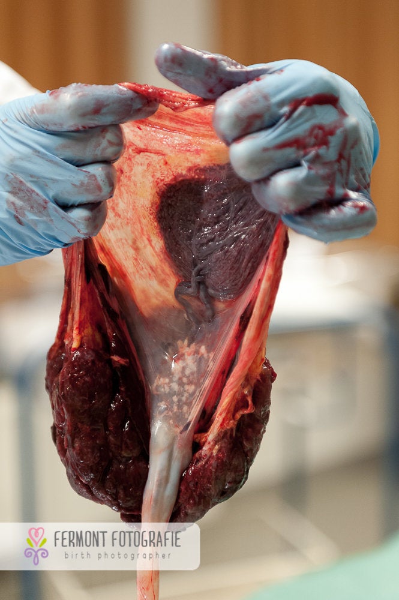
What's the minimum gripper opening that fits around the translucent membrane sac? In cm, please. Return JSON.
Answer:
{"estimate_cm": 11.9}
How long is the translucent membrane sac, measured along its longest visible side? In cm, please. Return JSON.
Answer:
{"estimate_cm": 24.8}
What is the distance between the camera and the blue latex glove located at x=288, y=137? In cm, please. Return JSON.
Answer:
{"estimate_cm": 41.3}
